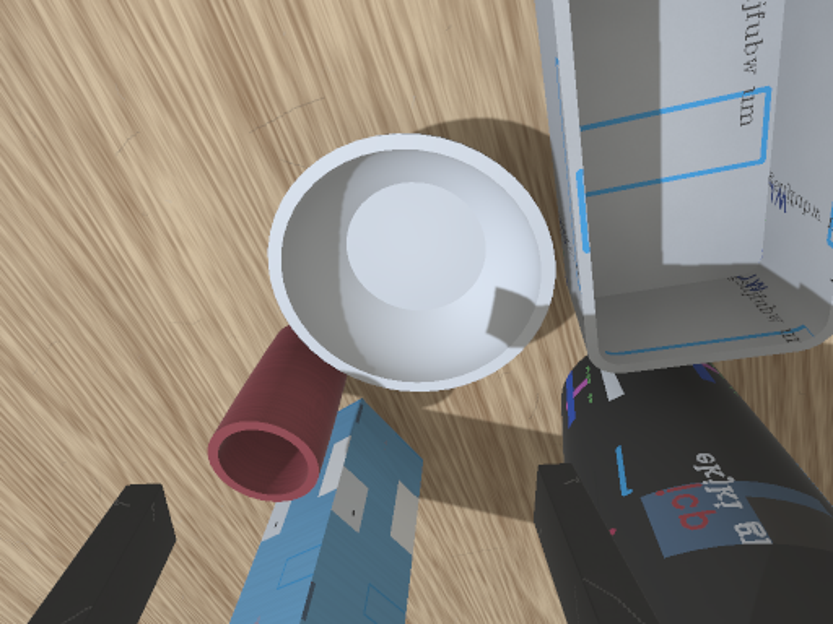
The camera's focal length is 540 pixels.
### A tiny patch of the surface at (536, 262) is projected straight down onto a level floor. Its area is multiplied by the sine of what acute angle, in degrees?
roughly 23°

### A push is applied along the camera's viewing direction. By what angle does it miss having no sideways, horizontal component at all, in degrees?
roughly 32°

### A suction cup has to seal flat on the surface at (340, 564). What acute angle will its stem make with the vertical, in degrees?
roughly 90°

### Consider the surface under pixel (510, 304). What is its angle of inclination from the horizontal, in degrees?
roughly 53°

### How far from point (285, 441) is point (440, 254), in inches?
roughly 3.6 inches

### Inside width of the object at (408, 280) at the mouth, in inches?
roughly 3.2 inches

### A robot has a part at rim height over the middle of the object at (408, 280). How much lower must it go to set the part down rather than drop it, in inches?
roughly 0.9 inches

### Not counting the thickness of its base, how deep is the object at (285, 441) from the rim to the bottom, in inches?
roughly 2.1 inches

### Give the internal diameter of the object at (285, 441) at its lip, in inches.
roughly 1.2 inches

